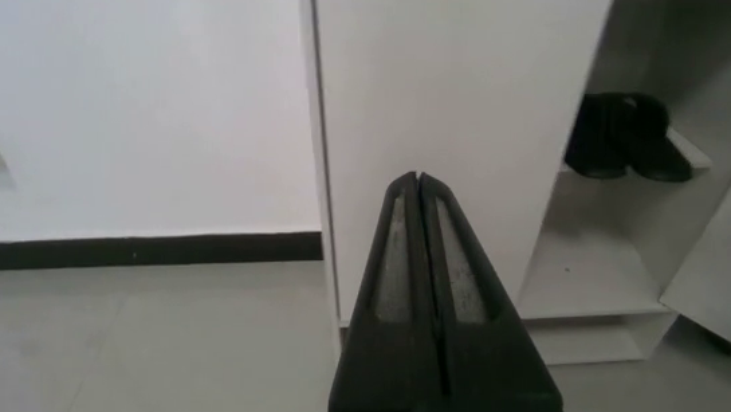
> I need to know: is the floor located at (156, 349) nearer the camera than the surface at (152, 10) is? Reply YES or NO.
NO
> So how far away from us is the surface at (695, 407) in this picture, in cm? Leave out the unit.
59.6
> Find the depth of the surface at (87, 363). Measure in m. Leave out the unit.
0.632
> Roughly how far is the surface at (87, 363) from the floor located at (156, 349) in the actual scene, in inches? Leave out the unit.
3.7
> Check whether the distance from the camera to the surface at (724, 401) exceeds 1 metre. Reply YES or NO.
NO
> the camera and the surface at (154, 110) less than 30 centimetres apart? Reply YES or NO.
NO
